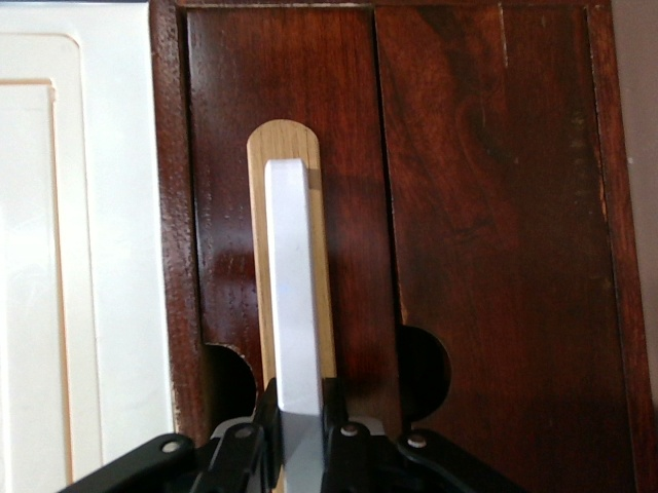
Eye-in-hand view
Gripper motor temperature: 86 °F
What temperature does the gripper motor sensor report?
The gripper motor sensor reports 86 °F.

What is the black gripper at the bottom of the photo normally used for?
It is normally used for grasping and holding objects.

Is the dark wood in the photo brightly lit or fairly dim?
Fairly dim

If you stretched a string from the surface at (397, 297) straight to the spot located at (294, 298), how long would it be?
5.3 cm

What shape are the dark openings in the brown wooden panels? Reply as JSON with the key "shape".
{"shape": "semicircle"}

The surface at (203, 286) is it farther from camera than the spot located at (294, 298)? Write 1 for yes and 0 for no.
1

